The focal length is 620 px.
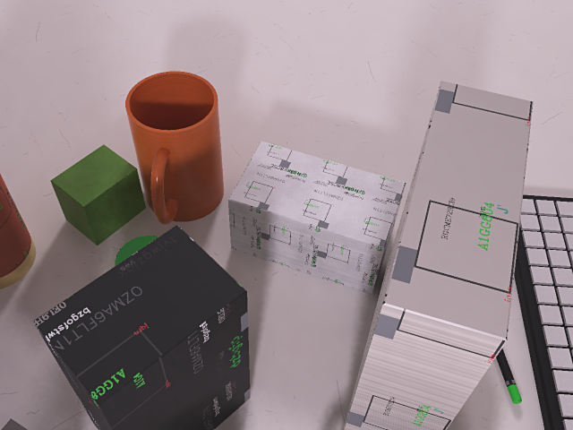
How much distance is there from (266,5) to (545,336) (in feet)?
1.71

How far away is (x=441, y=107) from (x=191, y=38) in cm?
44.9

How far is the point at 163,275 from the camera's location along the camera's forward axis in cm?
35.1

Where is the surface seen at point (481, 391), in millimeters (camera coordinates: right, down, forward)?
(150, 136, 478)

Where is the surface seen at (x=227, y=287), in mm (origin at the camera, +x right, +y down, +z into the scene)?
(-33, 40, 348)

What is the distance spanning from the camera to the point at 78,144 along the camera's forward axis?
62.6 cm

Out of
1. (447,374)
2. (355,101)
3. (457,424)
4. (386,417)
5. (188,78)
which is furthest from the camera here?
(355,101)

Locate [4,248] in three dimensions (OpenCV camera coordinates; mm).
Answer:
(-224, 27, 491)

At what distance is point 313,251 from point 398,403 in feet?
0.58

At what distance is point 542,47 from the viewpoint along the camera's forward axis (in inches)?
29.64

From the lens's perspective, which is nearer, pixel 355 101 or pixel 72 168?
pixel 72 168

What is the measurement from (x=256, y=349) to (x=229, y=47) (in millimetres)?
389

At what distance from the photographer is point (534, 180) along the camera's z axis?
61.7cm

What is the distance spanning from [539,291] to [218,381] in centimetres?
28.4

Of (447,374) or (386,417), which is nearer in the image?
(447,374)

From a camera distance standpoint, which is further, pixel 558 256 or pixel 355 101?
pixel 355 101

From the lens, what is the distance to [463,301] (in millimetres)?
286

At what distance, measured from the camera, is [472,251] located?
0.997 feet

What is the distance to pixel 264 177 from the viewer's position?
0.51m

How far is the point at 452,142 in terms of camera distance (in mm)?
350

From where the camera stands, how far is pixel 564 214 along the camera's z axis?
56.9cm

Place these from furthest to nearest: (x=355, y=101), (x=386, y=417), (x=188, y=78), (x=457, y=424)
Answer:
(x=355, y=101), (x=188, y=78), (x=457, y=424), (x=386, y=417)

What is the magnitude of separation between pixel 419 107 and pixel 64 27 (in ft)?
1.41
